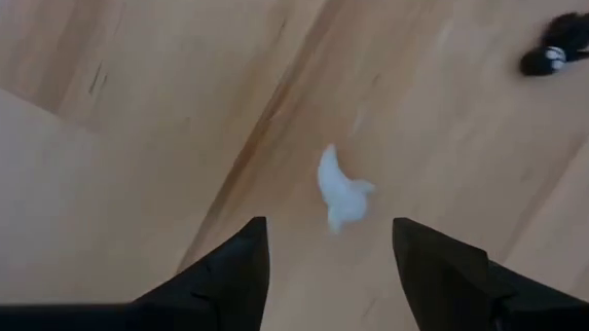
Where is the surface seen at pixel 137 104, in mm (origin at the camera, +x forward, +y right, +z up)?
(126, -58, 23)

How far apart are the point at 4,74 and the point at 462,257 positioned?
0.507 ft

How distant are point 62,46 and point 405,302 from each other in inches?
6.97

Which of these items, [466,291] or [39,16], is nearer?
[466,291]

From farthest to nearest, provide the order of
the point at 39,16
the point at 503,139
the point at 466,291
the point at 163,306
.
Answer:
1. the point at 503,139
2. the point at 39,16
3. the point at 466,291
4. the point at 163,306

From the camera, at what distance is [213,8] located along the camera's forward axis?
0.12 m

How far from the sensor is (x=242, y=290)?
0.236ft

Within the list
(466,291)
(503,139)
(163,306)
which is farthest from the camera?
(503,139)

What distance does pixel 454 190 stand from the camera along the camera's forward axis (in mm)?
149

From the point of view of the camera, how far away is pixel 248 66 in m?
0.13

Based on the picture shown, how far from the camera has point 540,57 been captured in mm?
133

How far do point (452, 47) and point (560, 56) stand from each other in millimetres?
42

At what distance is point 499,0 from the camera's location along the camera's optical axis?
13.3 cm

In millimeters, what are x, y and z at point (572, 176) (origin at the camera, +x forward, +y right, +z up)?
(155, 135, -5)

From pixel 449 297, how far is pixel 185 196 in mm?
102

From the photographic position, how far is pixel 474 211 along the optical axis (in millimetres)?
152

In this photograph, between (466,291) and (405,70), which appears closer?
(466,291)

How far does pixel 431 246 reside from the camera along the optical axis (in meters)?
0.08

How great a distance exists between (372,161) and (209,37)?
0.08 m

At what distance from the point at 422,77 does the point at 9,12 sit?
5.92 inches

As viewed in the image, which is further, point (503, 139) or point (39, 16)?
point (503, 139)

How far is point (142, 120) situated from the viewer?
0.417ft

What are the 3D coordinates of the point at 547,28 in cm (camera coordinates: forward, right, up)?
(13.8, 10.8, 5.9)
